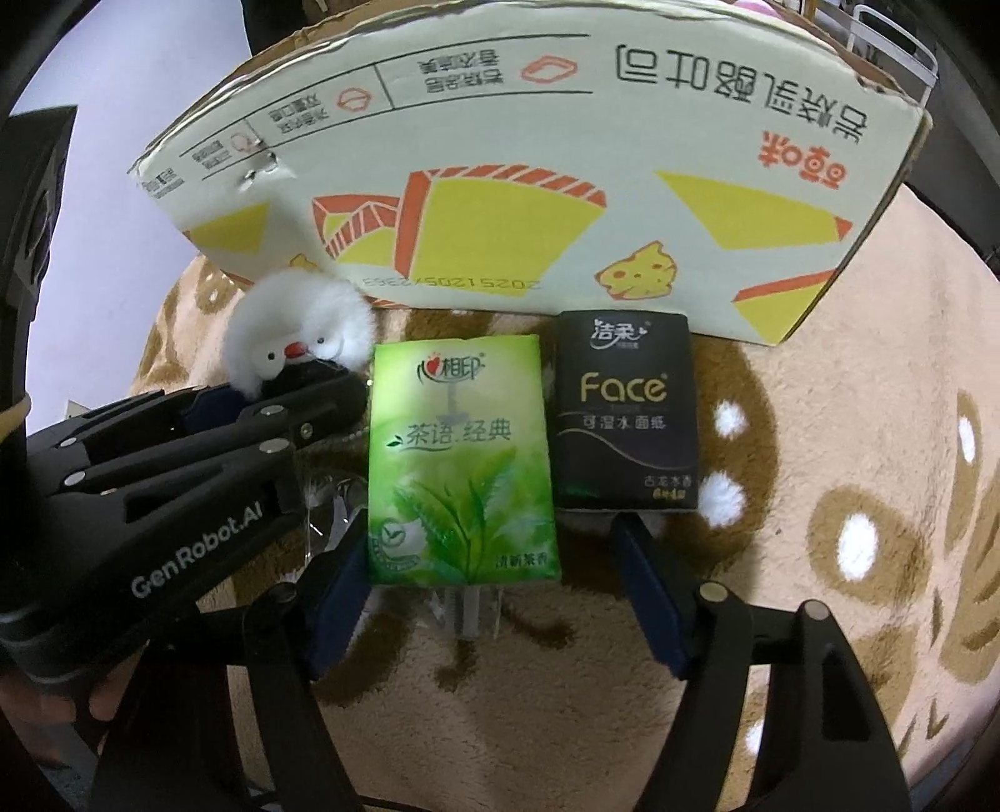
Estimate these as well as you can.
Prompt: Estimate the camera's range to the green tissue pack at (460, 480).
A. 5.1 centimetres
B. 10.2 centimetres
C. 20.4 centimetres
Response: B

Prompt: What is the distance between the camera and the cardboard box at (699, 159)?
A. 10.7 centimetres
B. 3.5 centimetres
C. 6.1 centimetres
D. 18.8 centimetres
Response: C

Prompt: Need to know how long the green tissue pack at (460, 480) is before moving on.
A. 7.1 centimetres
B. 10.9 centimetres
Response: A

